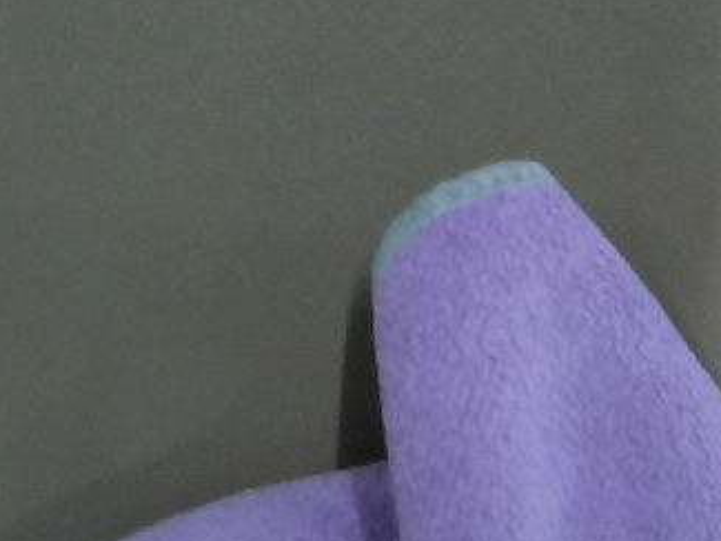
[INFO] camera-to-surface at <138, 395> distance: 19.9 centimeters
[INFO] farther target (the surface at <280, 191>, the surface at <422, 273>): the surface at <280, 191>
[INFO] depth at the surface at <371, 499>: 17.5 centimeters
[INFO] the surface at <440, 409> depth: 16.0 centimeters
[INFO] real distance the surface at <280, 191> to the surface at <422, 273>: 3.9 centimeters
[INFO] Euclidean the surface at <440, 409>–the surface at <478, 225>: 3.0 centimeters
[INFO] distance camera to the surface at <478, 225>: 16.7 centimeters
[INFO] the surface at <371, 499> to the surface at <143, 58> dist: 8.8 centimeters
